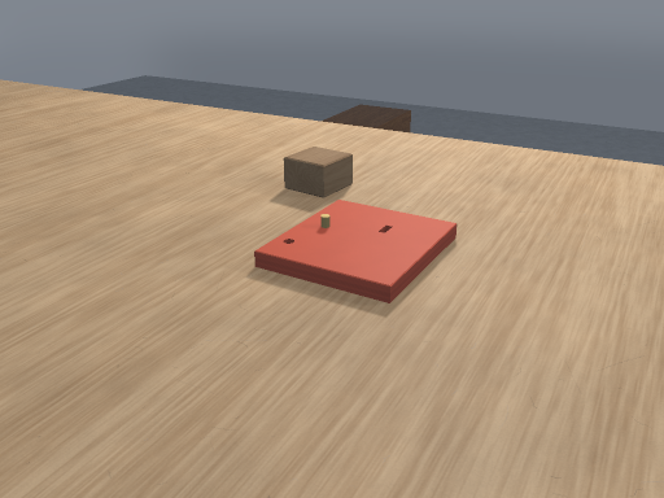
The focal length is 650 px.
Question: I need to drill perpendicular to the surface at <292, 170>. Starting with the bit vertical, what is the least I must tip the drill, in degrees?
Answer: 90

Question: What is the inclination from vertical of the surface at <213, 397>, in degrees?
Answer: 90

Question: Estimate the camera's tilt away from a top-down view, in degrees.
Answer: 65

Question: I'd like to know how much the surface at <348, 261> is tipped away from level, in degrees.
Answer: 0

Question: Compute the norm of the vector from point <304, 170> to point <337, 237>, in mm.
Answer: 101

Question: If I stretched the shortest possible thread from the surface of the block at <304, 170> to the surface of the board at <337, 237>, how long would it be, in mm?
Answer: 29

